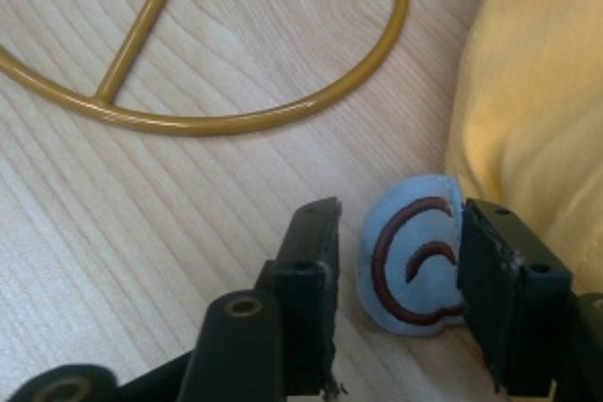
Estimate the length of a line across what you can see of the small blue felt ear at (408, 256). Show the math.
Actual size ≈ 4.3 cm
Endpoints: (407, 179), (410, 335)
Apparent size = √((410 − 407)² + (335 − 179)²) = 156 px
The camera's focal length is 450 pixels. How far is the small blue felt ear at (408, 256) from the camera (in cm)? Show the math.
Depth = focal length × actual size ÷ apparent size = 450 × 4.3 ÷ 156 = 12.4 cm
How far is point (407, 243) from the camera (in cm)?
12.0
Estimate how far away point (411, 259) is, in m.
0.120
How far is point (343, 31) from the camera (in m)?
0.162
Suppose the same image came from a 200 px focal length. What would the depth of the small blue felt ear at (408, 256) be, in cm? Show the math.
Depth = focal length × actual size ÷ apparent size = 200 × 4.3 ÷ 156 = 5.5 cm
